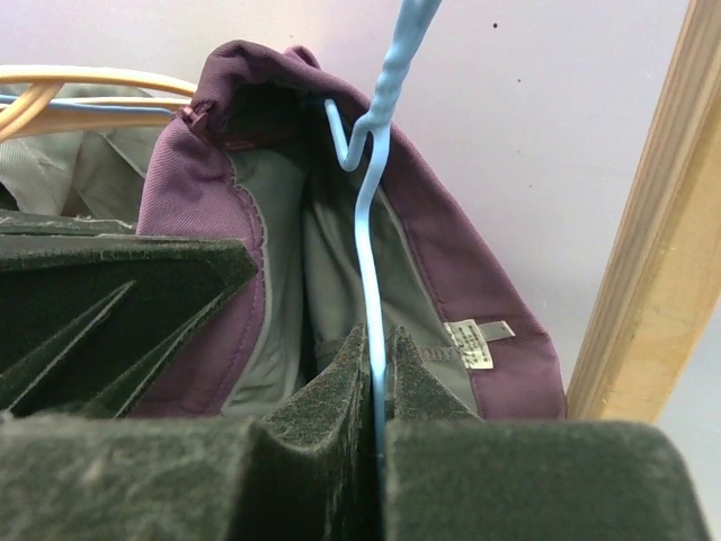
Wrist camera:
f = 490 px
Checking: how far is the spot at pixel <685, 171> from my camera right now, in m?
0.089m

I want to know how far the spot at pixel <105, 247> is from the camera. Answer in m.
0.127m

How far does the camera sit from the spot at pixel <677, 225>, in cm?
9.3cm

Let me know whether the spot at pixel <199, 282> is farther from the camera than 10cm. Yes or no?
Yes

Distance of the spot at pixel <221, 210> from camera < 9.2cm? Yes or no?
No

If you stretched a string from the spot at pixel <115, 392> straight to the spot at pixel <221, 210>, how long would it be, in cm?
6.5cm

